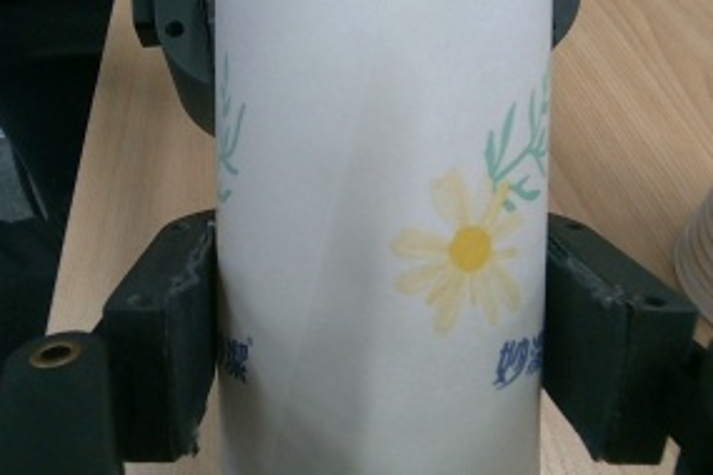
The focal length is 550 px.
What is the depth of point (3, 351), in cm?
25.3
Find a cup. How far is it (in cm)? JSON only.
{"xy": [384, 11], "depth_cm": 6.5}
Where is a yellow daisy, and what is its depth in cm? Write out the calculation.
Location: (461, 273)
Opposite edges: (456, 171), (456, 318)
Size in the image = 318 - 171 = 147 px
Actual size: about 1.9 cm
Depth = focal length * actual size / size in the image = 550 * 1.9 / 147 = 7.1 cm
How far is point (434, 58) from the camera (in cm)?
6.6
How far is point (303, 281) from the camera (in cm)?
7.0
